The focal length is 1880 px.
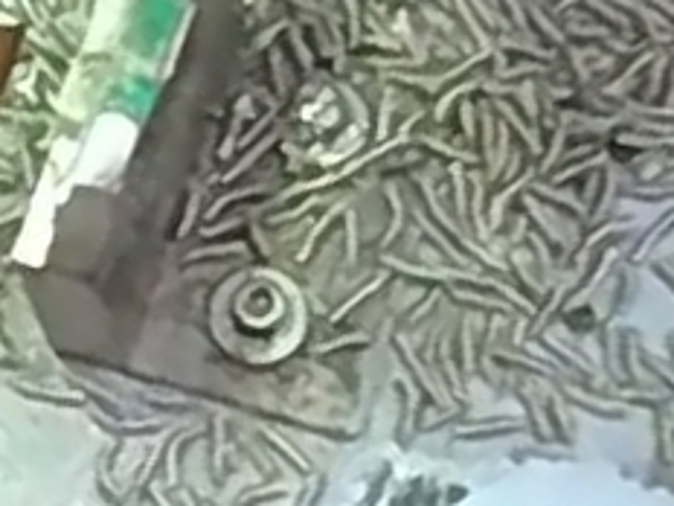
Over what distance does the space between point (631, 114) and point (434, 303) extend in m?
0.04

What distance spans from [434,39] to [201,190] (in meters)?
0.04

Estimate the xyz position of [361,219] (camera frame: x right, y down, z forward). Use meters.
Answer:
(0.003, -0.004, 0.242)

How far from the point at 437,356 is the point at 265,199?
30 mm

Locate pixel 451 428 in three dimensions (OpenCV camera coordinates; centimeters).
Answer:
(1.4, 2.2, 23.6)

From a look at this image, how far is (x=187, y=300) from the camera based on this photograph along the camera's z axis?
23.8 cm

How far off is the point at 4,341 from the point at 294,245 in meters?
0.04

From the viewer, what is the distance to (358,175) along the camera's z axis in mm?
243

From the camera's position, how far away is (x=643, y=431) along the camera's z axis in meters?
0.24

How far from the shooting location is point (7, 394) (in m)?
0.24

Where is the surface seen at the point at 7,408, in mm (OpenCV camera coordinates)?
(-42, 20, 236)

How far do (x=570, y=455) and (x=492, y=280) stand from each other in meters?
0.02

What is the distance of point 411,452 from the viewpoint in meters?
0.23

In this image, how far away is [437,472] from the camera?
23.5 centimetres

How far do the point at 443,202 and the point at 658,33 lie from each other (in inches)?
1.48

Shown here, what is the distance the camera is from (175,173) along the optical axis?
9.62 inches

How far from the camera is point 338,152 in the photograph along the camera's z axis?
9.59 inches

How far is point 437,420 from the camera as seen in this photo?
0.24m
